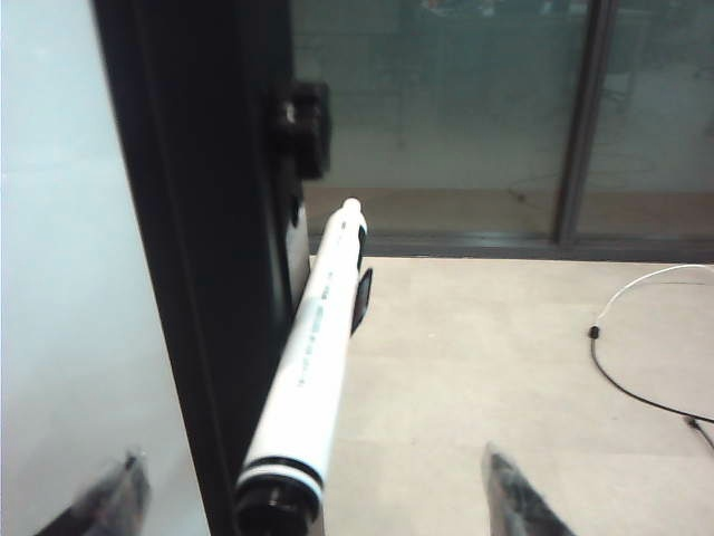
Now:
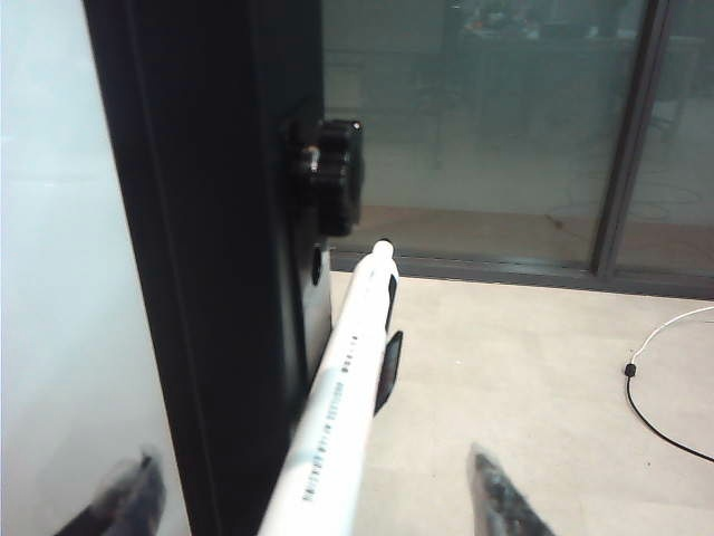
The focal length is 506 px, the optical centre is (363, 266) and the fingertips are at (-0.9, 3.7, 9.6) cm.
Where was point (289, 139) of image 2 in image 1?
[268, 94]
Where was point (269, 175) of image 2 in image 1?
[254, 126]
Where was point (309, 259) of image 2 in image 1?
[289, 205]
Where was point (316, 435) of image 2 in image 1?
[303, 344]
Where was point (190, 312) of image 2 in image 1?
[190, 250]
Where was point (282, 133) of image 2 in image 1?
[263, 89]
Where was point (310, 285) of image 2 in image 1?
[291, 227]
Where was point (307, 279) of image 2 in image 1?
[288, 221]
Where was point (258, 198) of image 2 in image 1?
[245, 146]
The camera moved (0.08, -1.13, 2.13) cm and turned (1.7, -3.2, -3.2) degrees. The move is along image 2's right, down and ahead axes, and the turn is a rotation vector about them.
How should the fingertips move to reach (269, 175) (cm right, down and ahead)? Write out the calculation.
Same point in image 1: (254, 126)
Lens distortion: small
Corrected for the turn = (254, 126) rotated by (-1.7, 3.2, 3.2) degrees = (291, 138)
Shift in y = 138 − 175 = -37 px
Pixels from centre = 138 − 266 = -128 px
Depth = (focal length × move down − pixels from centre × move ahead) / shift = (506 × (-1.13) − (-128) × 2.13) / (-37) = (-571.78 − (-272.64)) / (-37) = -299.14 / (-37) = 8.1 cm
Right of the camera = (x − centre x) × depth / focal length = (269 − 363) × 8.1 / 506 = -1.5 cm
Down from the camera = (y − centre y) × depth / focal length = (175 − 266) × 8.1 / 506 = -1.5 cm
From the fingertips = (right, down, depth) − fingertips = (-1.5, -1.5, 8.1) − (-0.9, 3.7, 9.6) = (-0.6, -5.2, -1.5) cm
Between the fingers? no
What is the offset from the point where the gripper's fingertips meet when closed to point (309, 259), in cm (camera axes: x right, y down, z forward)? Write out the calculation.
Same point in image 1: (289, 205)
Lens distortion: small
Corrected for the turn = (289, 205) rotated by (-1.7, 3.2, 3.2) degrees = (321, 217)
Shift in y = 217 − 259 = -42 px
Pixels from centre = 217 − 266 = -49 px
Depth = (focal length × move down − pixels from centre × move ahead) / shift = (506 × (-1.13) − (-49) × 2.13) / (-42) = (-571.78 − (-104.37)) / (-42) = -467.41 / (-42) = 11.1 cm
Right of the camera = (x − centre x) × depth / focal length = (309 − 363) × 11.1 / 506 = -1.2 cm
Down from the camera = (y − centre y) × depth / focal length = (259 − 266) × 11.1 / 506 = -0.2 cm
From the fingertips = (right, down, depth) − fingertips = (-1.2, -0.2, 11.1) − (-0.9, 3.7, 9.6) = (-0.3, -3.9, 1.5) cm
Between the fingers? no
